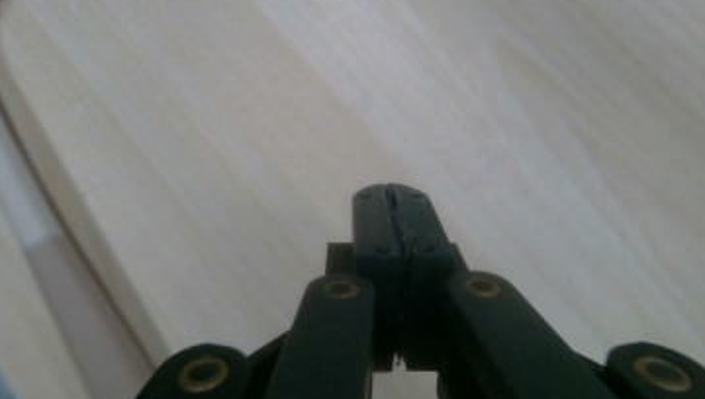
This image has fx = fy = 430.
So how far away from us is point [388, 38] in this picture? 18.5cm
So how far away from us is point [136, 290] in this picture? 18.3cm
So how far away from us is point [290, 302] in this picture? 17.7cm
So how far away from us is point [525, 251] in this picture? 17.1cm
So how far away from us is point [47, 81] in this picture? 19.9cm
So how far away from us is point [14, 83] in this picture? 20.0cm
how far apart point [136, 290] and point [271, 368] 14.9cm
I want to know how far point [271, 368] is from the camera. 5.9cm
